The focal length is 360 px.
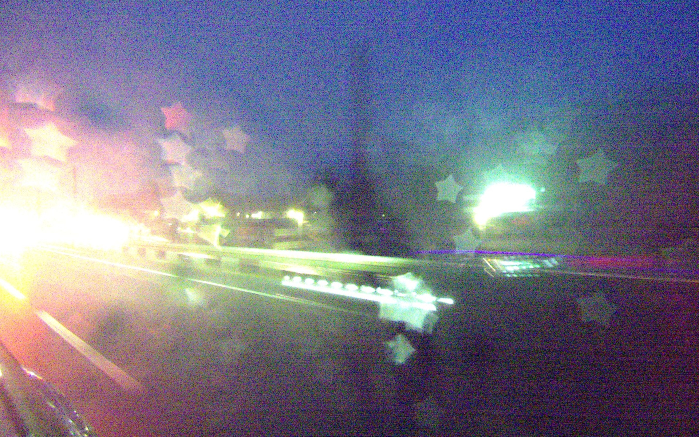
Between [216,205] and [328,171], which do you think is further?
[328,171]

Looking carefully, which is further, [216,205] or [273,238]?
[273,238]

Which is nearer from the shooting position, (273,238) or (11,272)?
(11,272)

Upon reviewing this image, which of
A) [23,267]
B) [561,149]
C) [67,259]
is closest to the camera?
[23,267]

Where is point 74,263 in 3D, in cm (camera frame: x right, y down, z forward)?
(-1111, 184, 1494)

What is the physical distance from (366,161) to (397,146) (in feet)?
9.19

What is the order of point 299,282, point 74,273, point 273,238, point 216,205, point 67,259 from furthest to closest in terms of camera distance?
1. point 273,238
2. point 216,205
3. point 299,282
4. point 67,259
5. point 74,273

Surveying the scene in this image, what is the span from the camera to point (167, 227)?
5799cm

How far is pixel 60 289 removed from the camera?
8578 millimetres

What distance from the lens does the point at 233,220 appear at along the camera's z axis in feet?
146

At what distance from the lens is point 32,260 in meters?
16.4

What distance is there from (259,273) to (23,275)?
18.5 metres

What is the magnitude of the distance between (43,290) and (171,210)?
1992 inches

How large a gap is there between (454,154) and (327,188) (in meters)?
26.1

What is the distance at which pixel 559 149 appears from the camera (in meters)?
32.2

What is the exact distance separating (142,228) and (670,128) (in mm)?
74182

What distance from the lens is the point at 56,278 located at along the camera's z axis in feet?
34.5

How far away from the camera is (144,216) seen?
6948 cm

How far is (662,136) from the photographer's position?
18.4 m

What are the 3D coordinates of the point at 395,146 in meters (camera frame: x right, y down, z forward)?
(2.33, -3.13, 16.54)

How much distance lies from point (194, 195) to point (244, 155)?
271ft

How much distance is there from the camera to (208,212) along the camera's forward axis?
4666cm

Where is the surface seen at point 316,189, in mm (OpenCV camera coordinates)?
(-3632, -3467, 47468)
